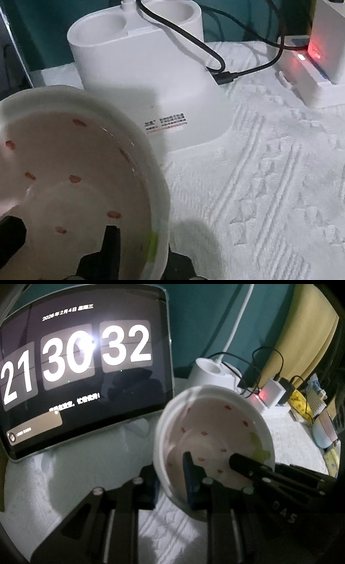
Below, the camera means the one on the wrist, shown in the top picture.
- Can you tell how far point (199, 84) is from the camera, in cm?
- about 18.5cm
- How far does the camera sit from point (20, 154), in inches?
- about 5.1in
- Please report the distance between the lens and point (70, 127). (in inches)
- about 5.0in
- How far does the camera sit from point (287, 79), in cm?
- about 20.7cm
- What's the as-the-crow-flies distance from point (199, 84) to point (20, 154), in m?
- about 0.129m
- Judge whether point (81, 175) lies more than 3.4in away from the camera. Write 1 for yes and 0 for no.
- 1
